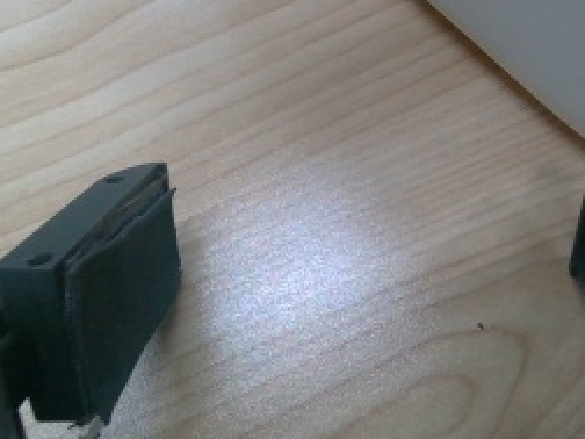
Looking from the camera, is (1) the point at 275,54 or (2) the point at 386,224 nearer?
(2) the point at 386,224

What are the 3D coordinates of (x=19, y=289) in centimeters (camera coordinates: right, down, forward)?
(-3.4, 0.9, 6.7)

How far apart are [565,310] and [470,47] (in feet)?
0.242

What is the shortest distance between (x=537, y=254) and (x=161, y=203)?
0.081 meters

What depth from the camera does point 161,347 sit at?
107 millimetres

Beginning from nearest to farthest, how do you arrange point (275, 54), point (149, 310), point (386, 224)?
point (149, 310)
point (386, 224)
point (275, 54)

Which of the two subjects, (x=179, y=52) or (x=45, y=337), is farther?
(x=179, y=52)

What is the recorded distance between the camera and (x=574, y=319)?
0.103 meters

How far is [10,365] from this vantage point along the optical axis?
68mm

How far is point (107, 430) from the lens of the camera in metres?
0.102

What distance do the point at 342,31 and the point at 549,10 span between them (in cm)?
5.4

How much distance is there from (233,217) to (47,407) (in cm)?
5.6

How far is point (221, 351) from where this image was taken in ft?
0.348

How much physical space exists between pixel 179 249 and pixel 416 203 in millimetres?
55

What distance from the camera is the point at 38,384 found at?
70mm

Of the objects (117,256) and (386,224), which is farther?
(386,224)

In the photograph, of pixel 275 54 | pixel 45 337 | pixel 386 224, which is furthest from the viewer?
pixel 275 54

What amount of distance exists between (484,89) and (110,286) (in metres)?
0.102

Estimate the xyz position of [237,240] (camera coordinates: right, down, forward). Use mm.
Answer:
(-12, 5, 115)

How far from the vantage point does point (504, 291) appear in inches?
4.19

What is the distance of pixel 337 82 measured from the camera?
0.428ft

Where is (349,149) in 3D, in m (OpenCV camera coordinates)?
(0.014, -0.017, 0.123)

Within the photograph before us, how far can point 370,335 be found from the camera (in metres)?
0.105
